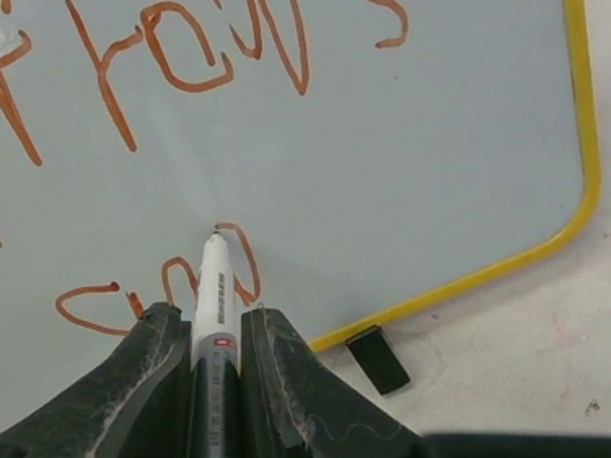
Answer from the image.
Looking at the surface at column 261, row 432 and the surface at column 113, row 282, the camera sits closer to the surface at column 261, row 432.
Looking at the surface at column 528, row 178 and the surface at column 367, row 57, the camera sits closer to the surface at column 367, row 57.
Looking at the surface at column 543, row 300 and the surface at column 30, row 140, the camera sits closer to the surface at column 30, row 140.
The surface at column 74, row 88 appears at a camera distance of 20.0 cm.
